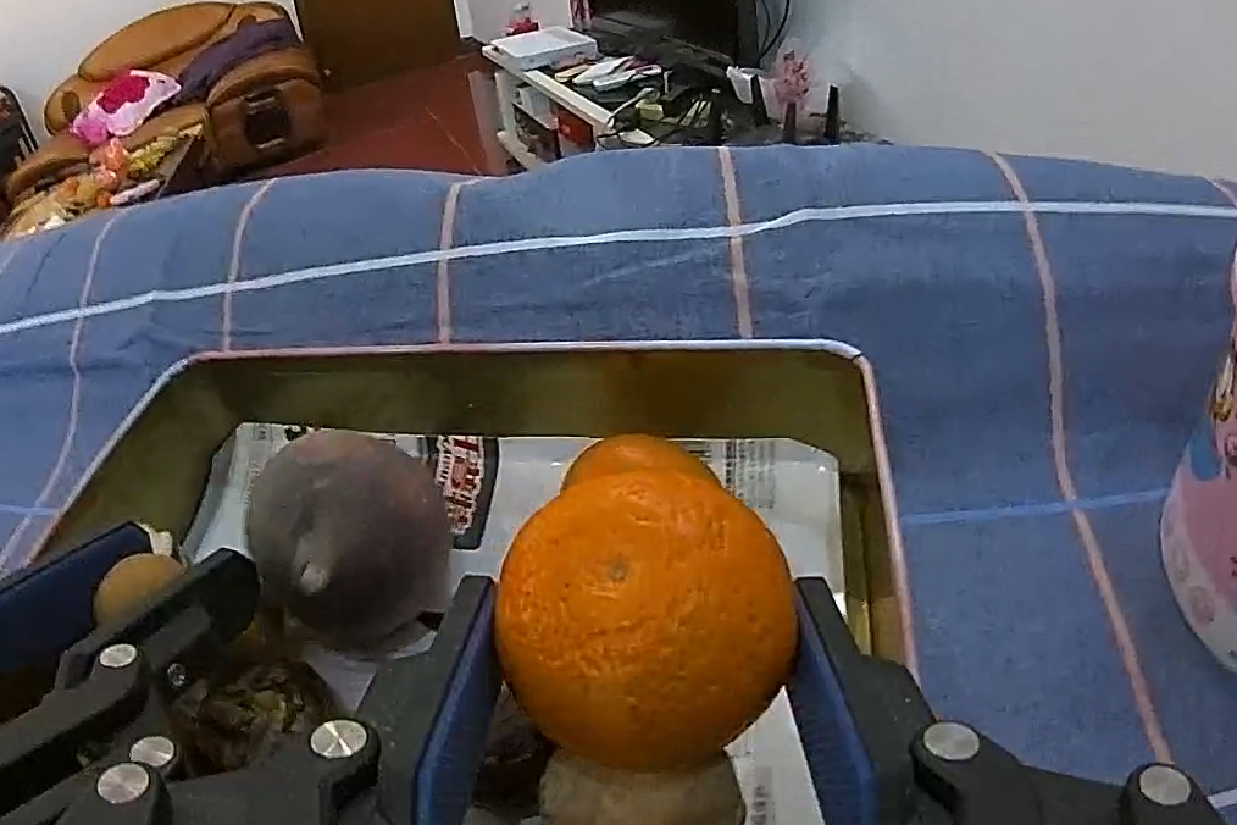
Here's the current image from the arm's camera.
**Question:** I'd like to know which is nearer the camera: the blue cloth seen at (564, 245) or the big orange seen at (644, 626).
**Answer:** The big orange.

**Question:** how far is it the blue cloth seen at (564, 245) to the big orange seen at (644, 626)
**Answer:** Roughly 14.9 centimetres.

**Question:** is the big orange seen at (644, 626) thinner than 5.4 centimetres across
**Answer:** Yes.

